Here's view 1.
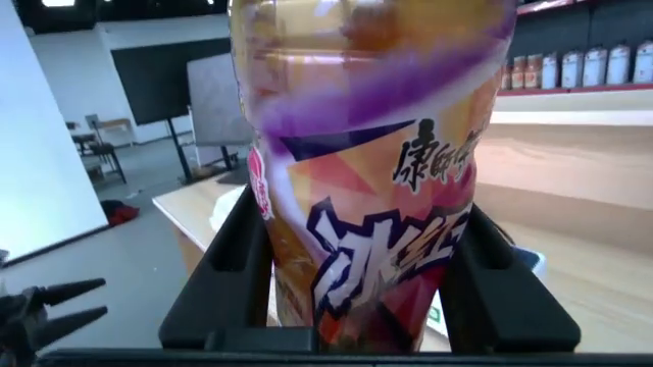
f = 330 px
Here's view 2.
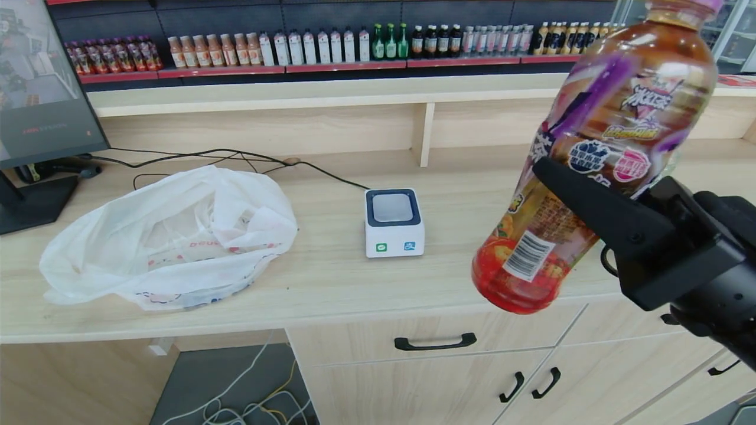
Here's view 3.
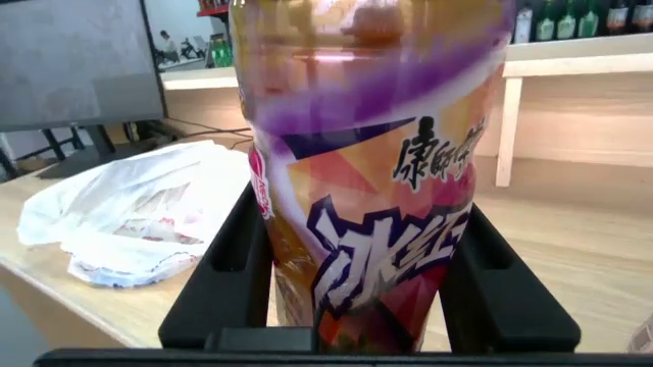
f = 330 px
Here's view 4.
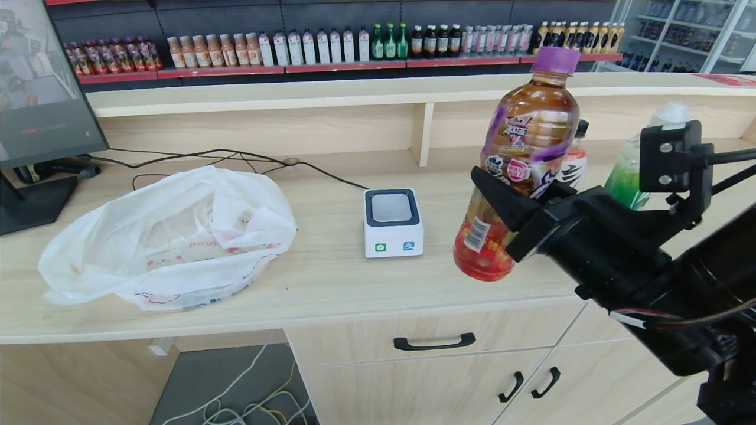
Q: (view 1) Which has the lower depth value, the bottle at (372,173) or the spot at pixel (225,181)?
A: the bottle at (372,173)
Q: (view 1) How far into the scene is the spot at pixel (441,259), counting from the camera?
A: ~0.084 m
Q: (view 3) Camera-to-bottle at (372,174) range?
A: ~0.065 m
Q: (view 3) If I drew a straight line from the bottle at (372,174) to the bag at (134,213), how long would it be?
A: ~0.611 m
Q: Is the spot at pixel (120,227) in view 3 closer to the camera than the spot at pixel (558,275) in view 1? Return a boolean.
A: false
